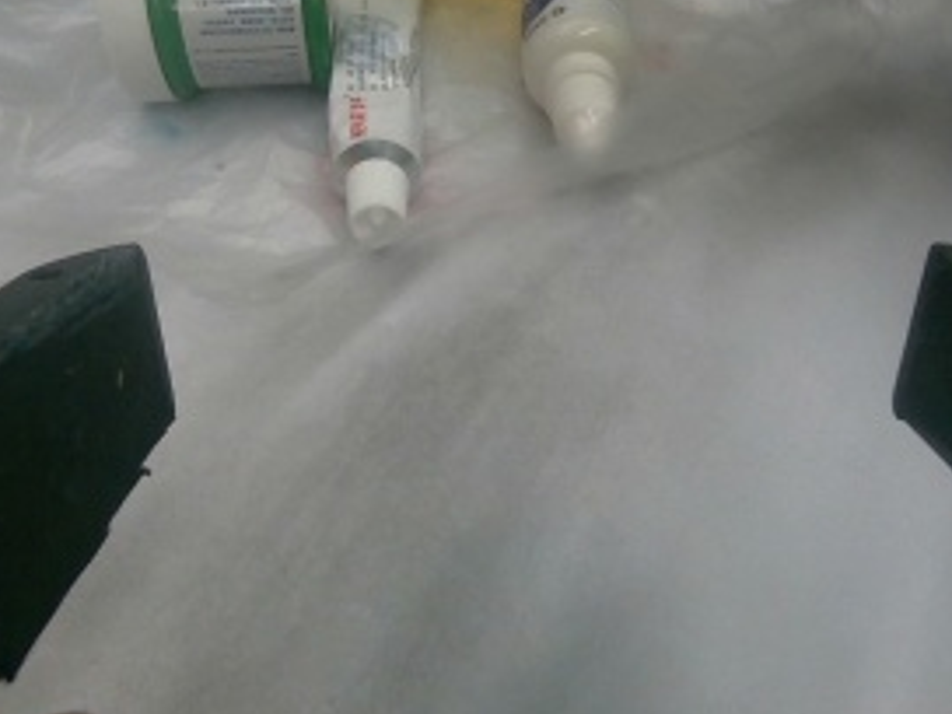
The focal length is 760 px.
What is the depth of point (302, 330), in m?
0.170
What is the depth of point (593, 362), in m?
0.169
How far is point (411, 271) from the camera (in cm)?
18.2
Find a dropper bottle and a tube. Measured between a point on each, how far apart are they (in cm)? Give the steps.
Dropper bottle: at (575, 33), depth ≈ 21.0 cm
Tube: at (372, 96), depth ≈ 20.1 cm
Difference across the image ≈ 5.8 cm
Depth difference = 21.0 - 20.1 = 0.9 cm
Straight-line distance = √(difference across the image² + depth difference²) = √(5.8² + 0.9²) = 5.9 cm
